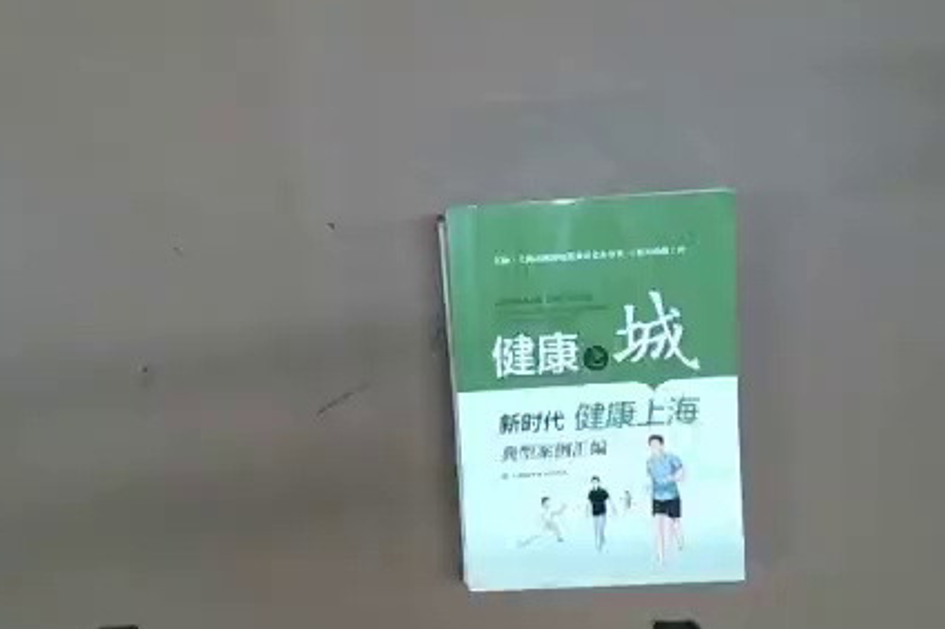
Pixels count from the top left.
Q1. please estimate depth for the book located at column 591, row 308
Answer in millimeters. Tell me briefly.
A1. Measured from the camera, the book located at column 591, row 308 is 524 millimeters away.

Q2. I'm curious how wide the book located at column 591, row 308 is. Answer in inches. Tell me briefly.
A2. The real width of the book located at column 591, row 308 is roughly 6.8 inches.

